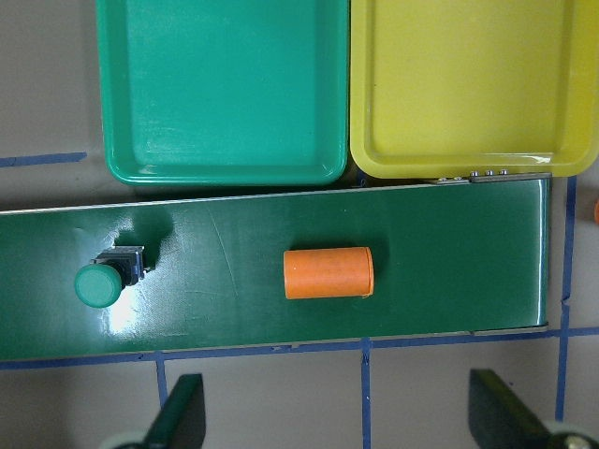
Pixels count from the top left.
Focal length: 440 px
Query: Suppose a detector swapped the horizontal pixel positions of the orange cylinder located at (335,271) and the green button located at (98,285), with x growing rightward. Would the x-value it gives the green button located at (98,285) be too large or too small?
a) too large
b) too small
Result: a) too large
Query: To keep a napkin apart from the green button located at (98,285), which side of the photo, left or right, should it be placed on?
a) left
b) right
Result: b) right
